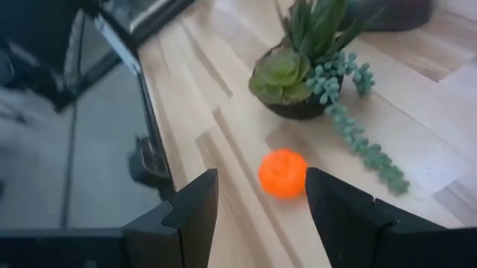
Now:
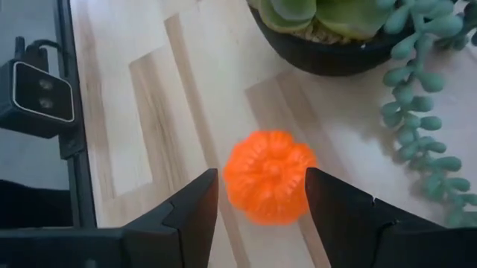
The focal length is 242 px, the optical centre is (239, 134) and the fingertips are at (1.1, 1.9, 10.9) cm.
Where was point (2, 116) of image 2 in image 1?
[138, 175]
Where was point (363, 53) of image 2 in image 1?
[309, 104]
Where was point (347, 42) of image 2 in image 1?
[301, 101]
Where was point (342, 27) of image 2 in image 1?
[296, 96]
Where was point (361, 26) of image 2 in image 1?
[302, 94]
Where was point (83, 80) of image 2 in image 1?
[168, 154]
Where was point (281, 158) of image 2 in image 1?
[286, 160]
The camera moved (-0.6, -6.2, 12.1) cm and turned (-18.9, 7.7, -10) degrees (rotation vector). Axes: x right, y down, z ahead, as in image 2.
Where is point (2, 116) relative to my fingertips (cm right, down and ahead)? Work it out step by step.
In image 1: (138, 175)
Lens distortion: small
Corrected for the turn = (138, 175) rotated by (18.9, -7.7, 10) degrees = (97, 72)
Disparity in x = 97 − 2 = 95 px
Pixels from centre = 97 − 239 = -142 px
Depth = (focal length × move right − pixels from centre × move ahead) / disparity = (242 × (-0.6) − (-142) × 12.1) / 95 = (-145.2 − (-1718.2)) / 95 = 1573 / 95 = 16.6 cm
Right of the camera ≈ -16.4 cm
Down from the camera ≈ -1.3 cm
From the fingertips = (right, down, depth) − fingertips = (-16.4, -1.3, 16.6) − (1.1, 1.9, 10.9) = (-17.5, -3.2, 5.7) cm
Is that point where the fingertips would close? no
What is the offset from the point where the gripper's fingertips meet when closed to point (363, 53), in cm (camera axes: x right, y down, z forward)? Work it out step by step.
In image 1: (309, 104)
Lens distortion: small
Corrected for the turn = (309, 104) rotated by (18.9, -7.7, 10) degrees = (291, 30)
Disparity in x = 291 − 363 = -72 px
Pixels from centre = 291 − 239 = 52 px
Depth = (focal length × move right − pixels from centre × move ahead) / disparity = (242 × (-0.6) − 52 × 12.1) / (-72) = (-145.2 − 629.2) / (-72) = -774.4 / (-72) = 10.8 cm
Right of the camera = (x − centre x) × depth / focal length = (363 − 239) × 10.8 / 242 = 5.5 cm
Down from the camera = (y − centre y) × depth / focal length = (53 − 134) × 10.8 / 242 = -3.6 cm
From the fingertips = (right, down, depth) − fingertips = (5.5, -3.6, 10.8) − (1.1, 1.9, 10.9) = (4.4, -5.5, -0.1) cm
Is that point where the fingertips would close? no
